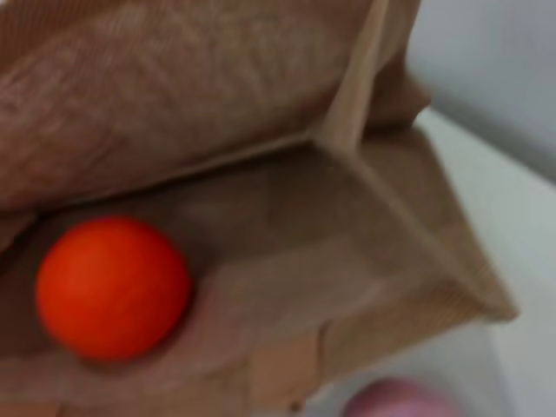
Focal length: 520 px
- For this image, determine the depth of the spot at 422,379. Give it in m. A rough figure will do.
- It's about 0.29 m away.
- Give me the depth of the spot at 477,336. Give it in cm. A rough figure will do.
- 30 cm or so.
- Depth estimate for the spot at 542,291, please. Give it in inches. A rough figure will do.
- Around 13 in.
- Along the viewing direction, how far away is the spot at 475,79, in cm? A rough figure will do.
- The depth is 42 cm.
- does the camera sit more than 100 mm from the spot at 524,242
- yes
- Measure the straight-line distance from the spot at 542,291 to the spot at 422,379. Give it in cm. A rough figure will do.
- 9 cm
